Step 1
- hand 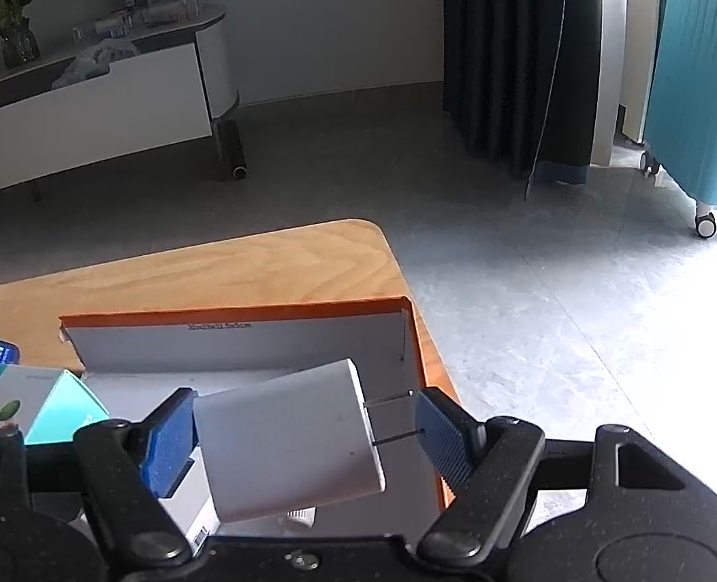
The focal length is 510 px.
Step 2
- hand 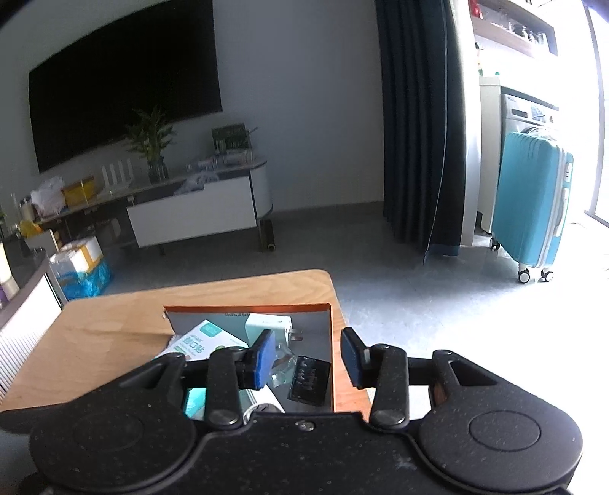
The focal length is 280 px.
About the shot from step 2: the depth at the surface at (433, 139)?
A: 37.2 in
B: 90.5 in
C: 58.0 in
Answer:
A: 37.2 in
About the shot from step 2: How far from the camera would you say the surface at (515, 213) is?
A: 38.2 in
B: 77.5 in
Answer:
A: 38.2 in
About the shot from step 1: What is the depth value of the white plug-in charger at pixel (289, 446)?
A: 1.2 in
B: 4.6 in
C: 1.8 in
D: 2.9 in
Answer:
B: 4.6 in
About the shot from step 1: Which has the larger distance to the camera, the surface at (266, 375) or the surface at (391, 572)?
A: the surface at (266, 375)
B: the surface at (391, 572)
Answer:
A: the surface at (266, 375)
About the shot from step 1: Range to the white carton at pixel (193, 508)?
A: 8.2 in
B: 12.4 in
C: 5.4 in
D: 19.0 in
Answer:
A: 8.2 in
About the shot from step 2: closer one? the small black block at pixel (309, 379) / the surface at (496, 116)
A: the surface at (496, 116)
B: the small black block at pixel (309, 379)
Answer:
B: the small black block at pixel (309, 379)
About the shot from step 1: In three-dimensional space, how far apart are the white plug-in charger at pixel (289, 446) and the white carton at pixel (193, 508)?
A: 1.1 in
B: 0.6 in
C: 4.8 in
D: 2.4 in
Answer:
C: 4.8 in
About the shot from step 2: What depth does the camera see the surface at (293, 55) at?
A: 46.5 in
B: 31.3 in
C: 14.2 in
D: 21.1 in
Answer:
A: 46.5 in
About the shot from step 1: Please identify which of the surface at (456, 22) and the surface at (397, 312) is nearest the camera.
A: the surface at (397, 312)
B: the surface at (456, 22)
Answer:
A: the surface at (397, 312)
